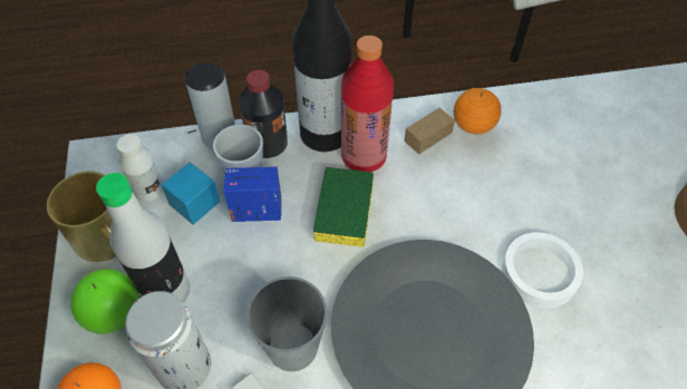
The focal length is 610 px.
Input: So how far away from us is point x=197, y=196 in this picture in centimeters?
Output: Relative to the camera, point x=197, y=196 sits at a depth of 80.3 centimetres.
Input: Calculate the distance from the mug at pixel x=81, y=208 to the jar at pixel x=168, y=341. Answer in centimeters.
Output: distance from the mug at pixel x=81, y=208 to the jar at pixel x=168, y=341 is roughly 31.9 centimetres
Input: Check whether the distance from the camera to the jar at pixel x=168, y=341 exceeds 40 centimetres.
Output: yep
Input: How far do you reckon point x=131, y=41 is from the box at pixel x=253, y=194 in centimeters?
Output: The 3D distance between point x=131, y=41 and the box at pixel x=253, y=194 comes to 160.2 centimetres.
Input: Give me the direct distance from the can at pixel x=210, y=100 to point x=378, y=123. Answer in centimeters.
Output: The distance from the can at pixel x=210, y=100 to point x=378, y=123 is 22.8 centimetres.
